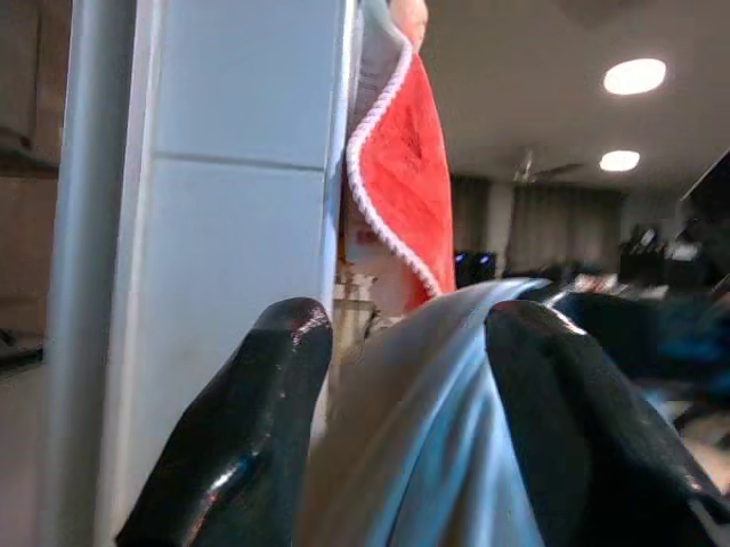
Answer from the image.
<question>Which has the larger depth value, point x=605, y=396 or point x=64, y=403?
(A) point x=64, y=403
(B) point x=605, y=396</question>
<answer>A</answer>
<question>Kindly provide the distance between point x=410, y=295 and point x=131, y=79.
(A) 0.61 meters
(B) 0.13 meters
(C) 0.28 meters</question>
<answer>C</answer>
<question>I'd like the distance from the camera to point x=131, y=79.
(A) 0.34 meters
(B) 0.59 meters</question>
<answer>A</answer>
